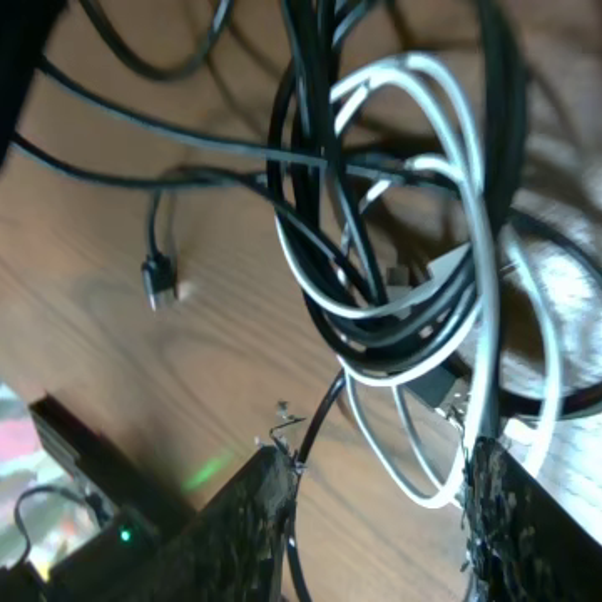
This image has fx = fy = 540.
What is the projected distance from the fingertips to the small plug seen at <158, 268> along the approach direction? Reply in plain English. -> About 17.9 centimeters, forward only.
lateral offset of the small plug seen at <158, 268> from the gripper fingers? Reply in plain English. -> It comes to 10.3 centimeters to the left.
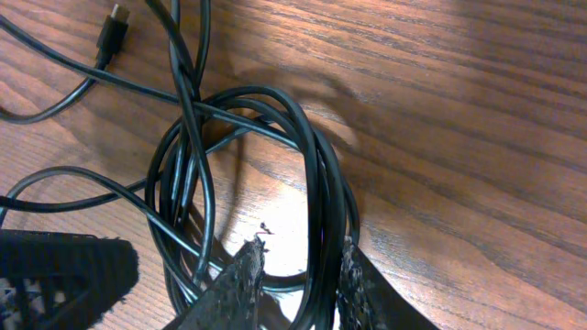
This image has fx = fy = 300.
What is the projected distance from the fingertips to the black plug along the approach direction? Reply in plain English. -> About 10.1 centimeters, forward only.
lateral offset of the black plug from the gripper fingers? Reply in plain English. -> It comes to 9.8 centimeters to the left.
